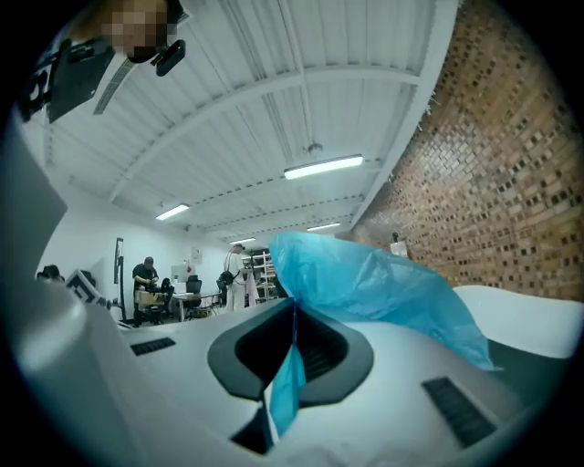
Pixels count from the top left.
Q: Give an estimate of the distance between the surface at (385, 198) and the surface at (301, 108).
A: approx 2.08 meters
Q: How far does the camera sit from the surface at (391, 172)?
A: It's 1.86 meters away.
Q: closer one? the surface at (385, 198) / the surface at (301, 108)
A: The closer one is the surface at (301, 108).
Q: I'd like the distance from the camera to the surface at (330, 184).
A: It's roughly 2.92 meters from the lens.
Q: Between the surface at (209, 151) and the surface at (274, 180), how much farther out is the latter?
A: Just about 0.89 meters.
